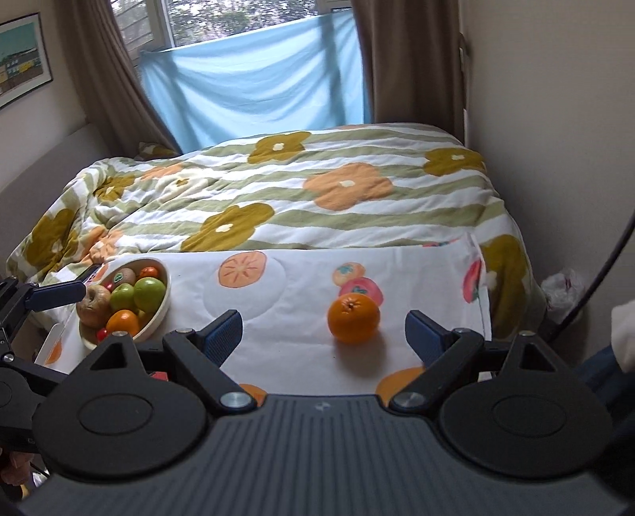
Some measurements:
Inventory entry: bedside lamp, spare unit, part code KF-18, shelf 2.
**Question:** Estimate the distance that separates the cream bowl at column 159, row 314 and the striped flower-print quilt at column 302, row 199. Report lengths in centimeters. Tell me briefly.
**Answer:** The distance is about 62.4 centimeters.

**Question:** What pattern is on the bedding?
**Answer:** Green and white stripes with large flowers

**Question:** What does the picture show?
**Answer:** A black gripper faces a white fruit-print cloth holding an orange and a bowl of fruit, with a bed and a window behind.

**Question:** Tell me if the orange at column 353, row 318 is nearer to the camera than 50 centimeters.
**Answer:** yes

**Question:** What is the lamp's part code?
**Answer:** The lamp's part code is KF-18.

**Question:** How far from the camera would you say the blue sheet at column 254, row 87 is? Report lengths in centimeters. Tell me briefly.
**Answer:** It's 146.8 centimeters away.

